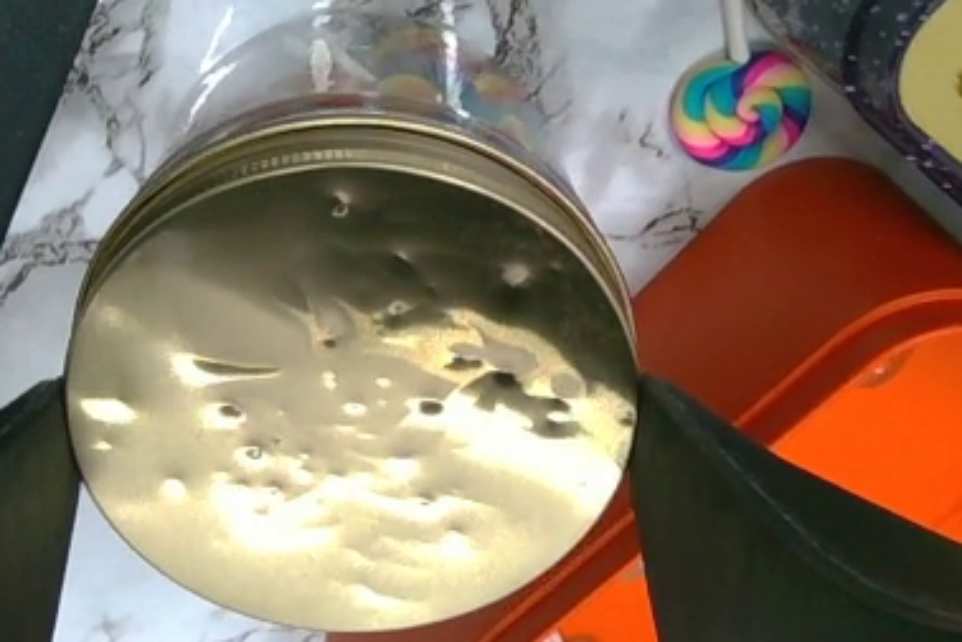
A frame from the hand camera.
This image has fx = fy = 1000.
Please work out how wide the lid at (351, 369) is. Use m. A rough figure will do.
0.08 m
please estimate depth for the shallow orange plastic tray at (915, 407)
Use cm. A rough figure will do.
23 cm
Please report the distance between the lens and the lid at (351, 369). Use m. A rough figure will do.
0.14 m
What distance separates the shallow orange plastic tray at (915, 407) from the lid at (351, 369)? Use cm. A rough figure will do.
16 cm
